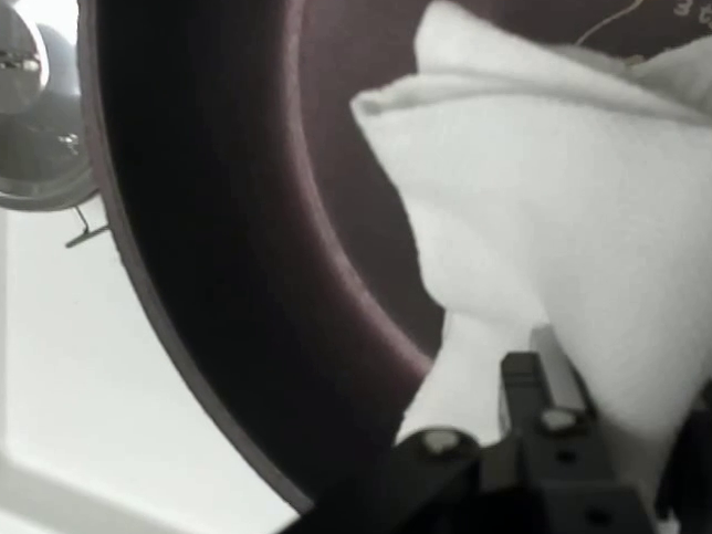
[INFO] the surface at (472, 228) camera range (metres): 0.163
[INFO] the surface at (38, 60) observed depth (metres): 0.271
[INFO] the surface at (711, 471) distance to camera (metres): 0.115
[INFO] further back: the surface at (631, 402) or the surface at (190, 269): surface at (190, 269)
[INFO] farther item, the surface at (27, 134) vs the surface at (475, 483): surface at (27, 134)
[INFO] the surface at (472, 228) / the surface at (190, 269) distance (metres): 0.129
